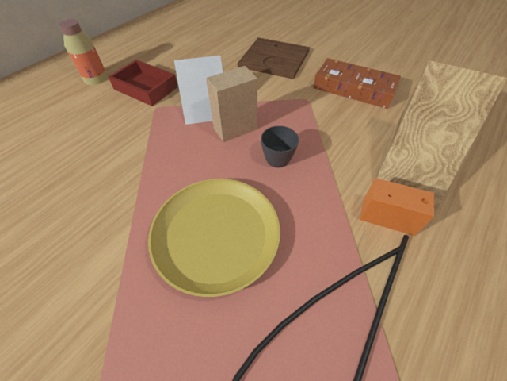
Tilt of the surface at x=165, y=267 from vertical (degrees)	54
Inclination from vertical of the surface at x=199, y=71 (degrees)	42
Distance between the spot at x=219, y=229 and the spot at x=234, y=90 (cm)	18.8
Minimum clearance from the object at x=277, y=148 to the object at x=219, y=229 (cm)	5.1
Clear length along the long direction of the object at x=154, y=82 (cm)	8.9
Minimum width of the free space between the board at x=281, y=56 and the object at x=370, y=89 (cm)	4.4
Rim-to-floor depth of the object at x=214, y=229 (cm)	1.2
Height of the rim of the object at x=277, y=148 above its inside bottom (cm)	3.4
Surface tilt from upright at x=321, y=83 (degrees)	0
